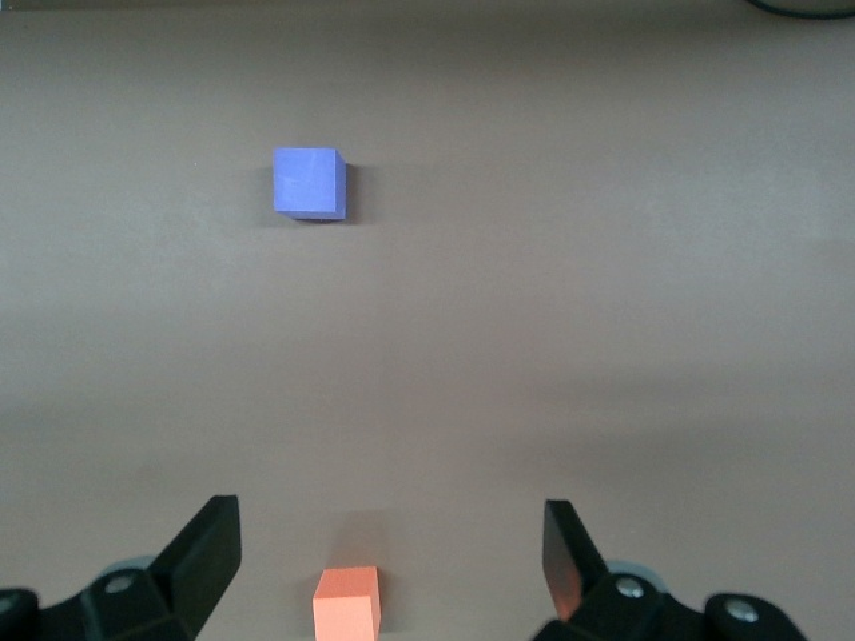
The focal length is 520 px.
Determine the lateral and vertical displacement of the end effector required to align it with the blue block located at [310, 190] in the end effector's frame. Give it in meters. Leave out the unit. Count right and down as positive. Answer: (-0.100, -0.146)
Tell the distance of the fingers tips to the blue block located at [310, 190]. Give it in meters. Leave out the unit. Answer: 0.388
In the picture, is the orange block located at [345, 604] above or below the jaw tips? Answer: below
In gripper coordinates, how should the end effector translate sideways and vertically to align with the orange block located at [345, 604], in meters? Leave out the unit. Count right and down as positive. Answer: (-0.073, 0.269)
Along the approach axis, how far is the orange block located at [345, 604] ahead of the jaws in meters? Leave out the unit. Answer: 0.333
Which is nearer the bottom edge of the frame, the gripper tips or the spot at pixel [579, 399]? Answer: the gripper tips
